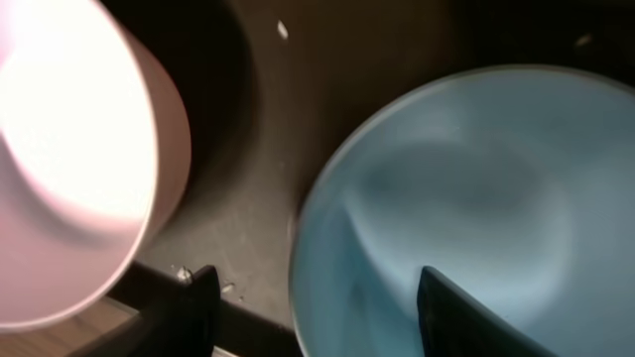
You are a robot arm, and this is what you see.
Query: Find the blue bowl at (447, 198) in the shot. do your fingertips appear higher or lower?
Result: In the shot, the fingertips appear lower than the blue bowl at (447, 198).
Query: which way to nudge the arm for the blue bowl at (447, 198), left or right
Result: Right, I think.
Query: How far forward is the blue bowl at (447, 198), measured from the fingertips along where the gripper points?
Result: Still 1.7 inches.
